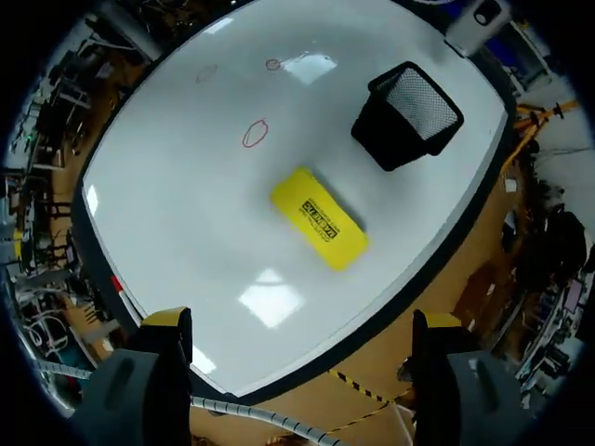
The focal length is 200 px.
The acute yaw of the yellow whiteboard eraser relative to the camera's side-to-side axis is 47°.
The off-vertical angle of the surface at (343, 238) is 89°.
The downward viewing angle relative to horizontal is 87°.
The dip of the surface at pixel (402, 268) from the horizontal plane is 0°.
